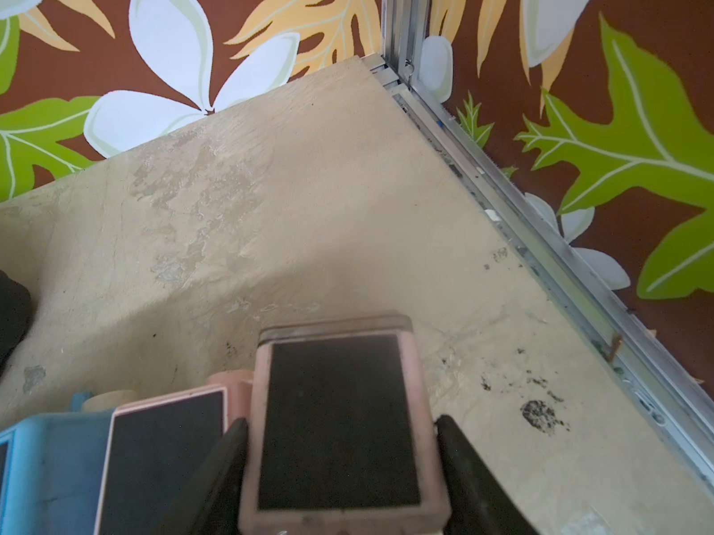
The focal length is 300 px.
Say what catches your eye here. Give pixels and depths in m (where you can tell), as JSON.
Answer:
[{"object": "metal frame rail", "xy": [559, 241], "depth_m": 0.273}, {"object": "pink sharpener", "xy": [337, 407]}]

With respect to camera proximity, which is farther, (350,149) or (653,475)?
(350,149)

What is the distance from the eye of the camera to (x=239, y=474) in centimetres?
7.0

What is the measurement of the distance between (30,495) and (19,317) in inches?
6.82

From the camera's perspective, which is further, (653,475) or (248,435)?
(653,475)

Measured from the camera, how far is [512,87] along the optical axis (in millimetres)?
257

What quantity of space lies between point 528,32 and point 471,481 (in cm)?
27.7

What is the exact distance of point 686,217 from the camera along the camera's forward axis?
188mm

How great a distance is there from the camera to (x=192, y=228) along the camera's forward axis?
0.24 meters

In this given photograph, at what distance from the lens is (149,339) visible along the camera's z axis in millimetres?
201

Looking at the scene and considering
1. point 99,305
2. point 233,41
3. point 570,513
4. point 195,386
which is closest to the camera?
point 570,513

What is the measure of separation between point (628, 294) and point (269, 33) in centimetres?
36.9

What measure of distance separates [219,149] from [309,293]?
0.551ft

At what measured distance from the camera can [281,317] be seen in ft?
0.67

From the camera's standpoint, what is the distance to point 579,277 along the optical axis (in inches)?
10.10

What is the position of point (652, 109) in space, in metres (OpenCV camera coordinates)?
(0.165, -0.083, 0.180)

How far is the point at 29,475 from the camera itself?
0.09 meters

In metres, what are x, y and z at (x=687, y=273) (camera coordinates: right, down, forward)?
(0.203, 0.003, 0.199)
